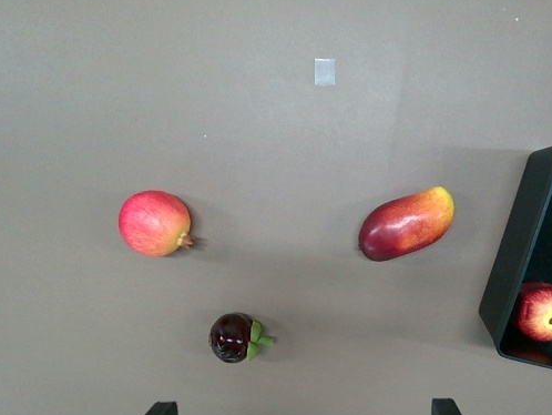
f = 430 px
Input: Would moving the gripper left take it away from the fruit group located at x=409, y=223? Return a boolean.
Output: true
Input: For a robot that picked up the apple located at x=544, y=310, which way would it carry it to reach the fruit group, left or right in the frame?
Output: left
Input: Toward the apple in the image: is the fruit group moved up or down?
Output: down
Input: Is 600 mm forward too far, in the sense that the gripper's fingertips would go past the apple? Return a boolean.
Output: true
